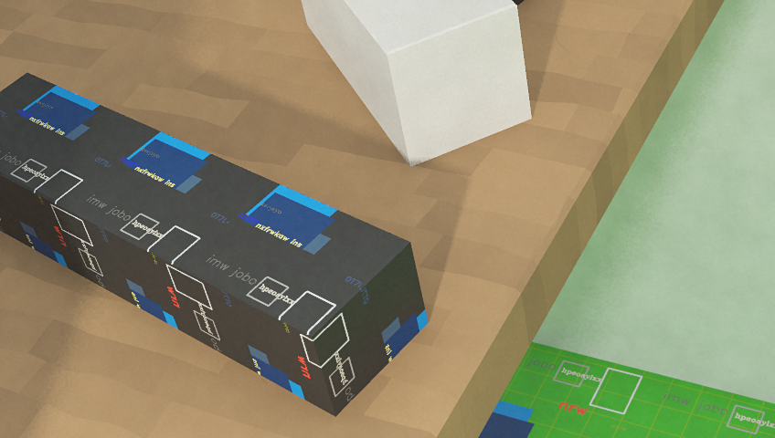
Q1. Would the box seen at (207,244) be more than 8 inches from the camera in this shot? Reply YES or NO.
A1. YES

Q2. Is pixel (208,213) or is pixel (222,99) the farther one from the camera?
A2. pixel (222,99)

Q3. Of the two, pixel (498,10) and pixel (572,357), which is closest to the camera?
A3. pixel (498,10)

